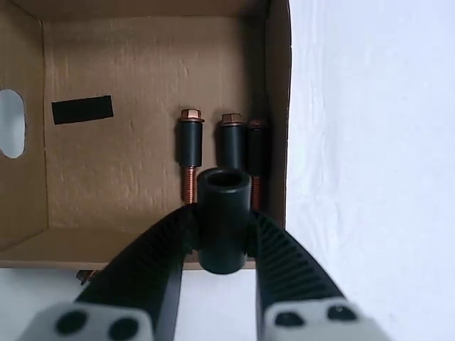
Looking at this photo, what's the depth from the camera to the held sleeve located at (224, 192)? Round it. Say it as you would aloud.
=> five inches
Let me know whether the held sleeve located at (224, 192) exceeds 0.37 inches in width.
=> yes
